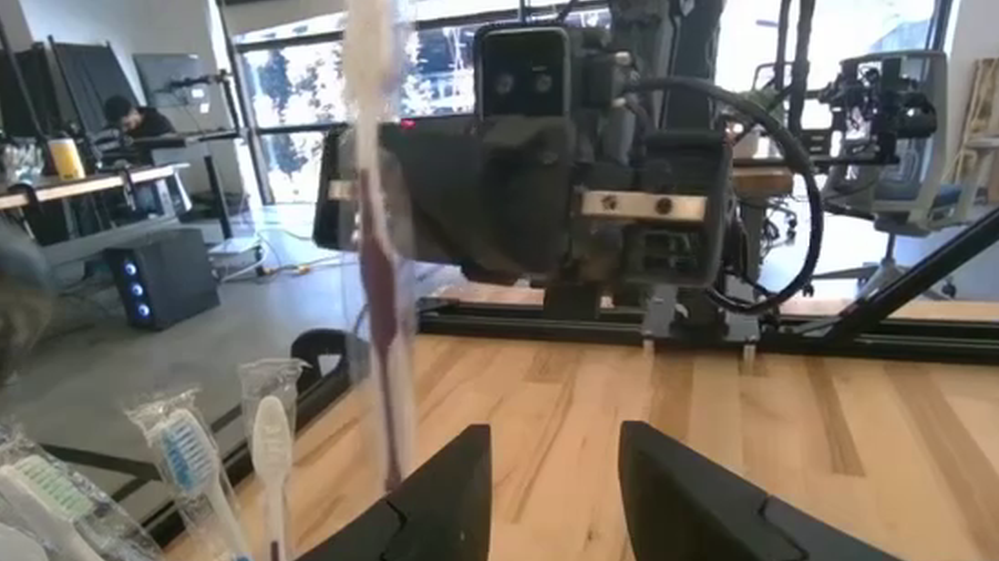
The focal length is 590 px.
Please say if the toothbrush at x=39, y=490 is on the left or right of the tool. Aligning the TCP with the toothbrush at x=39, y=490 requires a shift to the left.
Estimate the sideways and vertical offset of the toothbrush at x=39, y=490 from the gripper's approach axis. To line the gripper up with the toothbrush at x=39, y=490 in its own frame, it should move 7.0 in to the left and 2.7 in down.
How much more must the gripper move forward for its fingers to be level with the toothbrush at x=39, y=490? The axial distance from the jaws to the toothbrush at x=39, y=490 is 3.1 in.
